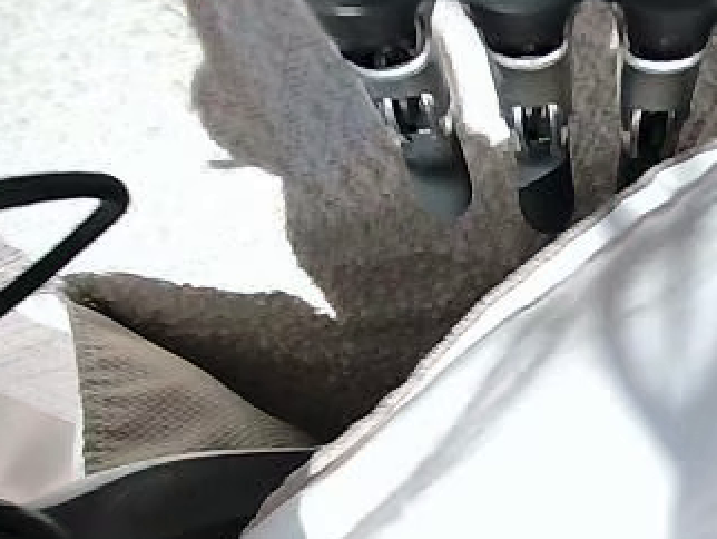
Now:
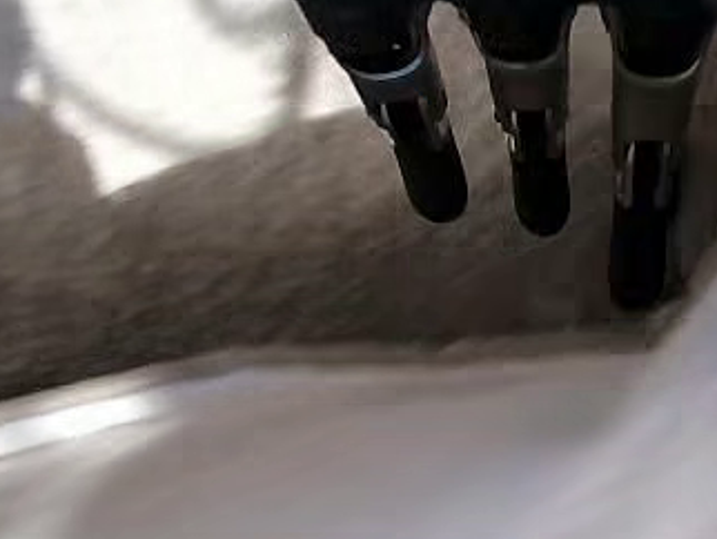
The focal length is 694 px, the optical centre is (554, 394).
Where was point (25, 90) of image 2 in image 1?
hidden
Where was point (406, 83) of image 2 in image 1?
on the gripper
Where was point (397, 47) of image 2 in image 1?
on the gripper
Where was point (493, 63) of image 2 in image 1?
on the gripper
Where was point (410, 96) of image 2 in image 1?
on the gripper
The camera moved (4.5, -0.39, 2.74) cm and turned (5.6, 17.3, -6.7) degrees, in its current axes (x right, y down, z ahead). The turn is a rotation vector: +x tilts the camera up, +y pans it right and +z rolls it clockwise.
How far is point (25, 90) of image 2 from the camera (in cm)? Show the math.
In image 1: hidden, so can't triangulate
Depth by eye ≈ 22.1 cm
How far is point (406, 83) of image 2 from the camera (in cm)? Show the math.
In image 1: it moves with the camera, so can't triangulate
Depth by eye ≈ 12.8 cm
